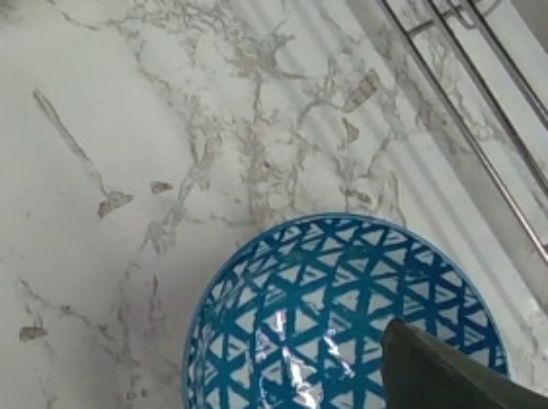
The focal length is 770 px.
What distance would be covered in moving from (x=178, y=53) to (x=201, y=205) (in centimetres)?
6.9

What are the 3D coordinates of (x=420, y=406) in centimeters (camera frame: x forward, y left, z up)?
(13.0, -2.4, -3.4)

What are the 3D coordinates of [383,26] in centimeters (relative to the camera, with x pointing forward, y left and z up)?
(37.4, -5.0, 8.3)

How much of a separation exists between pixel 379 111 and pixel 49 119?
0.15m

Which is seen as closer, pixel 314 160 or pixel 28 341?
pixel 28 341

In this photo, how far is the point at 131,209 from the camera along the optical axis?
1.017 feet

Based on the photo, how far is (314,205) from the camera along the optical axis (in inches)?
13.26

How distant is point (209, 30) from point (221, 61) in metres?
0.01

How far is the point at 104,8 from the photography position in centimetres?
33.1

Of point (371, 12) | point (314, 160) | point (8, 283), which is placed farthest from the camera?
point (371, 12)

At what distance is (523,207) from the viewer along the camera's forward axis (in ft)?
1.22

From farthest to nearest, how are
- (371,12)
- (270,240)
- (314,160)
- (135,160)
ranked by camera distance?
(371,12)
(314,160)
(135,160)
(270,240)

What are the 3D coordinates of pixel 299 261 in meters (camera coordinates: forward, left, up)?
(0.292, -0.009, -0.022)

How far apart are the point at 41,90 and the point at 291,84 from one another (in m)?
0.11

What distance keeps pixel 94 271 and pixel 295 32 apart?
5.71 inches

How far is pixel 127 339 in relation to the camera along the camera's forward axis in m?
0.29

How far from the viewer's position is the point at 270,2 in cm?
35.8

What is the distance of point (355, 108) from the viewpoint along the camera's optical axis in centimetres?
35.7

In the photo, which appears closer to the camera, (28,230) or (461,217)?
(28,230)

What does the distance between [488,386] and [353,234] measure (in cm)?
16.9

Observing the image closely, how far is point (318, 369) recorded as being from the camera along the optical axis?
307 mm

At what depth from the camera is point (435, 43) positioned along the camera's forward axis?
1.251ft

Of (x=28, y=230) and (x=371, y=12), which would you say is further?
(x=371, y=12)
